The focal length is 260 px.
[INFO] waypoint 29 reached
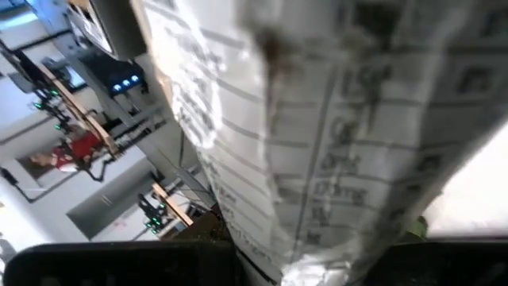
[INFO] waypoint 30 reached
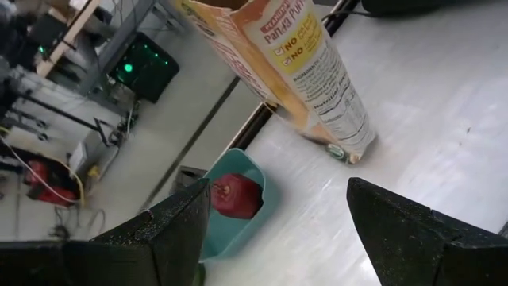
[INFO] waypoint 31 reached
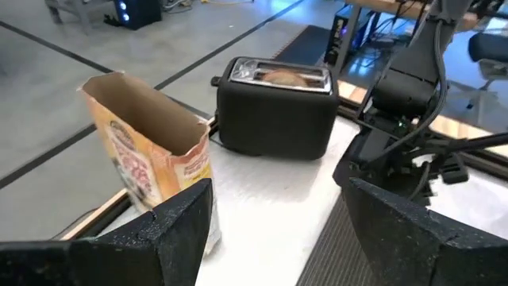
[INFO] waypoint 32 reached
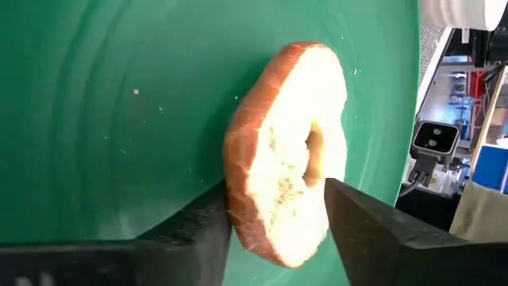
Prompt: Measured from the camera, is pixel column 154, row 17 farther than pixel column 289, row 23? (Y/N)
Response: N

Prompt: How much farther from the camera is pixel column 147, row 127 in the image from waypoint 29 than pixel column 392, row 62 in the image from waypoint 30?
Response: 3.12 metres

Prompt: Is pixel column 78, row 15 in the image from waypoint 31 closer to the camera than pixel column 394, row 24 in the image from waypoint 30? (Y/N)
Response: N

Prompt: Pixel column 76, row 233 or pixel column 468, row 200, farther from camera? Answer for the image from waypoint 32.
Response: Pixel column 468, row 200

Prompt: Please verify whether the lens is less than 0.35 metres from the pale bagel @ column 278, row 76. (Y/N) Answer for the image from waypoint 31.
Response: N

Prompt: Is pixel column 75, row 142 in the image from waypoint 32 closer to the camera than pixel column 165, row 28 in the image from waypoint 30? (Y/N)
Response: Y

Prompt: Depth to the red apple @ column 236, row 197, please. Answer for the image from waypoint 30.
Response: 0.32 metres

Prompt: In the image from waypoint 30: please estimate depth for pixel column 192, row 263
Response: 0.08 metres

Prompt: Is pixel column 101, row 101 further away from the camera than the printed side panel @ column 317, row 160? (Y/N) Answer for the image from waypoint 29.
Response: Y

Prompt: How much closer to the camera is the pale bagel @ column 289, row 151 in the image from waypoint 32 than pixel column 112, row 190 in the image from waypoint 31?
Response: 1.29 metres

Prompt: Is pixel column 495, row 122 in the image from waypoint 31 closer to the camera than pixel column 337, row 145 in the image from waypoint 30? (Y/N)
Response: N

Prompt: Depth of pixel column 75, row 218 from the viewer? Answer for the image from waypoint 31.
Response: 1.27 metres

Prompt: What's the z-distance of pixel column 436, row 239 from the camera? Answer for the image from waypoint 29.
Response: 0.44 metres

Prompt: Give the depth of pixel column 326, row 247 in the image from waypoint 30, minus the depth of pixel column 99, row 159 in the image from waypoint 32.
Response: 0.24 metres

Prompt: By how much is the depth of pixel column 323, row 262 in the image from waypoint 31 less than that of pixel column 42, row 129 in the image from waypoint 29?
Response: 2.68 metres

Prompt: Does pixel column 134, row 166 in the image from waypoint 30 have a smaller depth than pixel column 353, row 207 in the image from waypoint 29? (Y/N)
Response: N

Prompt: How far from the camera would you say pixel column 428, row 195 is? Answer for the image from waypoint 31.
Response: 0.34 metres

